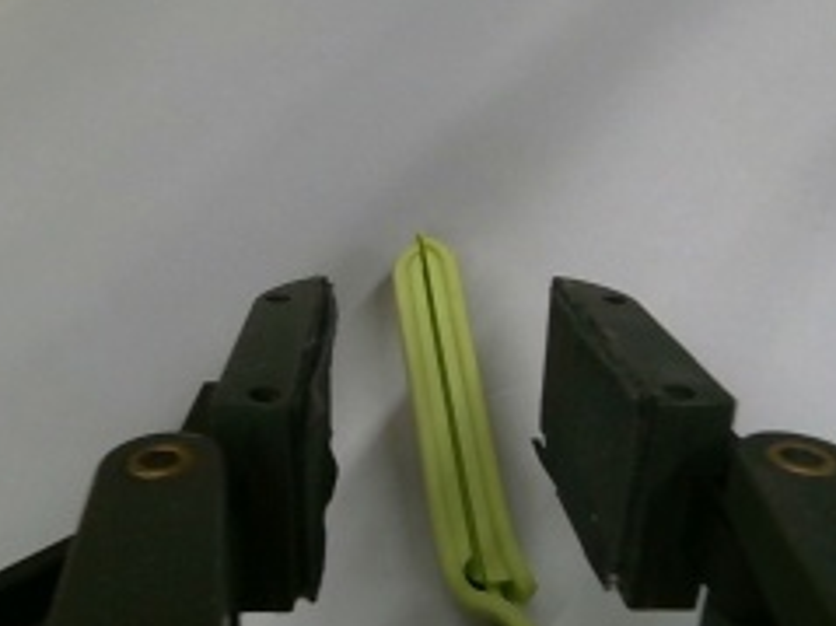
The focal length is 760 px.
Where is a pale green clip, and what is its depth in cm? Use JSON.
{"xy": [491, 582], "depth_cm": 10.8}
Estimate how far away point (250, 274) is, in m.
0.13
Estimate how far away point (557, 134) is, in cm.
13.9
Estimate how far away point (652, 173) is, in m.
0.14
